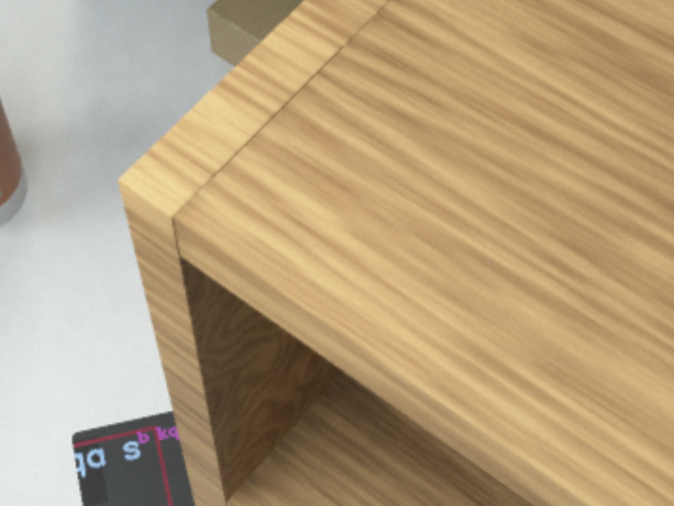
Query: What's the camera depth reading for pixel (644, 122) (meters)?
Result: Roughly 0.287 m.
Query: Is it pixel (489, 387) or pixel (214, 317) that's farther from the camera?
Result: Pixel (214, 317).
Query: What's the z-distance of pixel (305, 207) from the camera (meters)?
Result: Roughly 0.277 m.
Query: What is the true 3D distance from pixel (644, 122) to pixel (277, 144) (meters)?
Result: Roughly 0.075 m.
Query: Depth to pixel (277, 144), please. In meters, please.
Result: Roughly 0.285 m.
